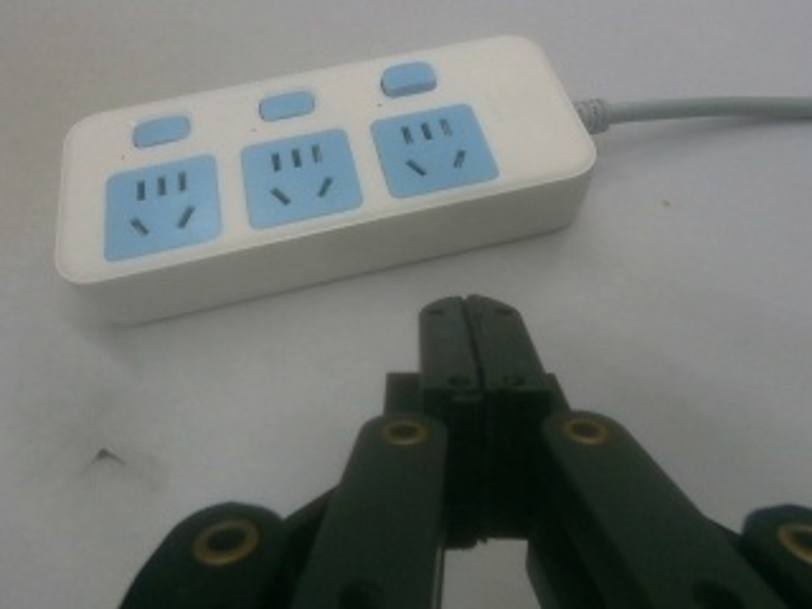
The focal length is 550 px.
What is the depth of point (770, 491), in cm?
15.2
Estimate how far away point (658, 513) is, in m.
0.057
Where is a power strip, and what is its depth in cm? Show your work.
Position in the image: (288, 183)
Edges: (60, 229), (582, 125)
Span in the image = √((582 − 60)² + (229 − 125)²) = 532 px
Physical span ≈ 16.4 cm
Distance from the camera = focal length × physical span ÷ span in the image = 550 × 16.4 ÷ 532 = 17.0 cm
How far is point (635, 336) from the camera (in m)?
0.175
